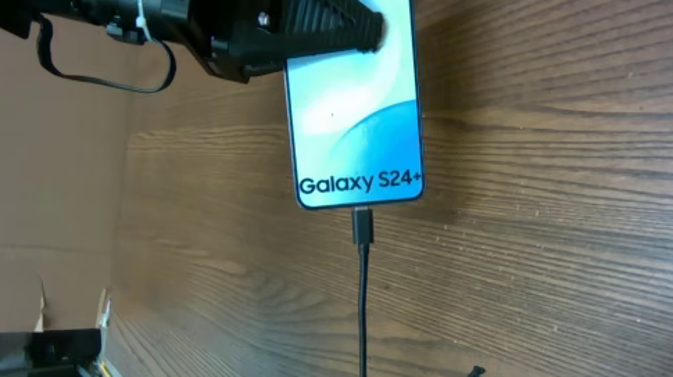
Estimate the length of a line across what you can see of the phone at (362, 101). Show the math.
Real size ≈ 7.3 cm
Opposite edges: (287, 107), (417, 97)
Size in the image = √((417 − 287)² + (107 − 97)²) = 130 px
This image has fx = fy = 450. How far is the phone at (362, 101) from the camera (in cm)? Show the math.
Distance = focal length × real size ÷ size in the image = 450 × 7.3 ÷ 130 = 25.3 cm
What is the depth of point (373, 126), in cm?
25.5
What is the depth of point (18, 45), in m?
0.708
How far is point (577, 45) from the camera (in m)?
0.264
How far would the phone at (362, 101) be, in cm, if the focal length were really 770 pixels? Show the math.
Distance = focal length × real size ÷ size in the image = 770 × 7.3 ÷ 130 = 43.2 cm
